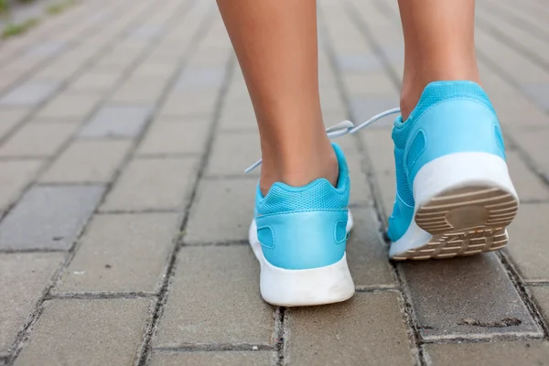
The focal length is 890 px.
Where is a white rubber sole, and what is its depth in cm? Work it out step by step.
Position in the image: (458, 208)
Endpoints: (396, 260), (506, 166)
Size in the image = sqrt((506 - 396)^2 + (260 - 166)^2) = 145 px
Physical size ≈ 11.1 cm
Depth = focal length * physical size / size in the image = 890 * 11.1 / 145 = 68.1 cm
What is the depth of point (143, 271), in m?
0.831
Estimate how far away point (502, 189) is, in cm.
65.7
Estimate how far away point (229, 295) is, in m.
0.788
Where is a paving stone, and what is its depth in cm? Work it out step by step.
Position in the image: (467, 299)
Endpoints: (406, 283), (534, 321)
Size in the image = sqrt((534 - 406)^2 + (321 - 283)^2) = 134 px
Physical size ≈ 11.6 cm
Depth = focal length * physical size / size in the image = 890 * 11.6 / 134 = 77.0 cm
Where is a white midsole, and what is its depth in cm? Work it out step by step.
Position in the image: (450, 180)
Endpoints: (389, 251), (494, 155)
Size in the image = sqrt((494 - 389)^2 + (251 - 155)^2) = 142 px
Physical size ≈ 10.8 cm
Depth = focal length * physical size / size in the image = 890 * 10.8 / 142 = 67.7 cm
